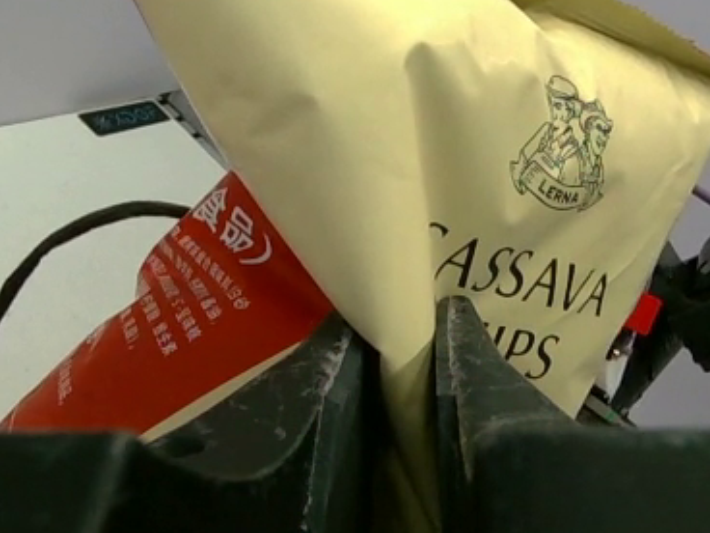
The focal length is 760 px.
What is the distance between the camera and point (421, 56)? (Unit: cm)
Close to 11.5cm.

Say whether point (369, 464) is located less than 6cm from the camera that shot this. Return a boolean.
false

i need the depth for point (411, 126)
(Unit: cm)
About 11.7cm from the camera.

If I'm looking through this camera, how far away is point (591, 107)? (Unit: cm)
About 14.2cm.

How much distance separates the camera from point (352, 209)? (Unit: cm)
Estimated at 11.3cm.

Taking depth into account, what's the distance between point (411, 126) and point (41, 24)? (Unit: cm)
~66.1cm

